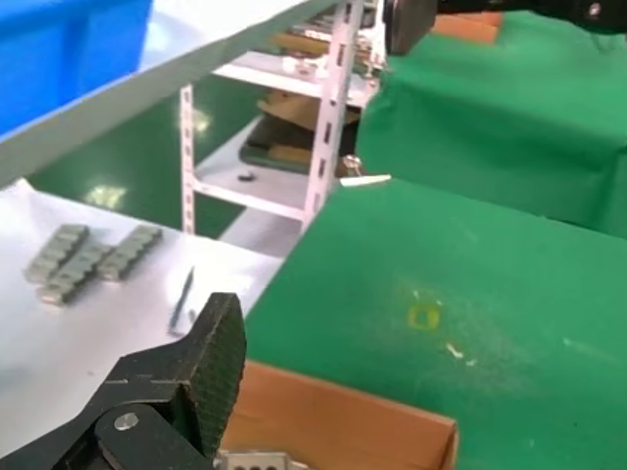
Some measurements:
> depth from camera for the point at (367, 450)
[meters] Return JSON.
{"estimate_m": 0.498}
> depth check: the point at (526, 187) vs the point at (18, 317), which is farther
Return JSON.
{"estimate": "point at (526, 187)"}
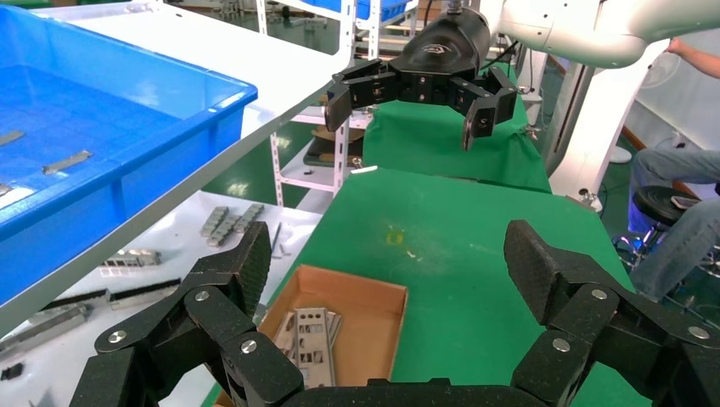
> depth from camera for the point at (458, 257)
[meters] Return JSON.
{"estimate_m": 0.709}
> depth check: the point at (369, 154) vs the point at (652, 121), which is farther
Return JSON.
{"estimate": "point at (652, 121)"}
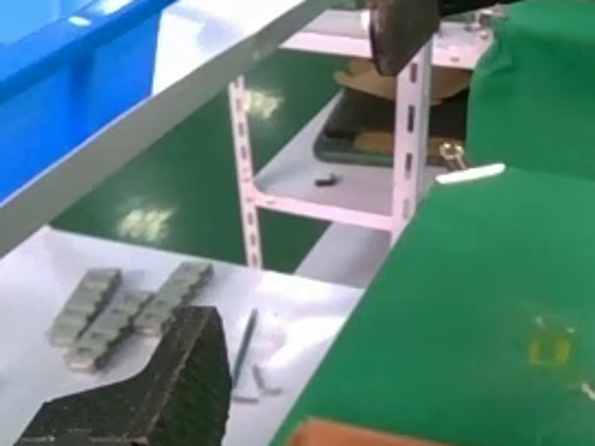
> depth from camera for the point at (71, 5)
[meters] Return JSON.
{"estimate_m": 0.491}
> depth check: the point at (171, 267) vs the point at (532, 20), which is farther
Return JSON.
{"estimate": "point at (532, 20)"}
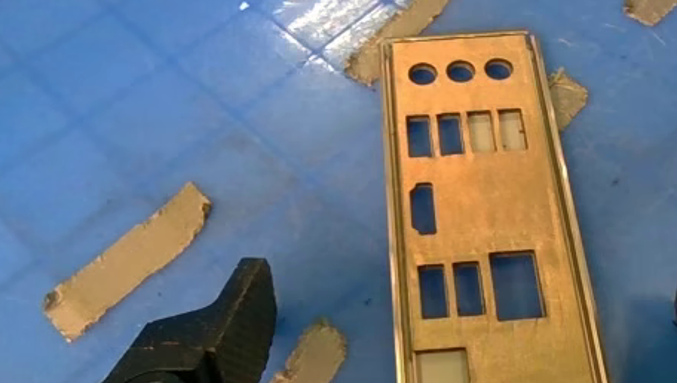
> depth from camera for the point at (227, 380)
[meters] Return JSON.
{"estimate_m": 0.124}
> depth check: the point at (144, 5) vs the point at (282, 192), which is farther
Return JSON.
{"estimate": "point at (144, 5)"}
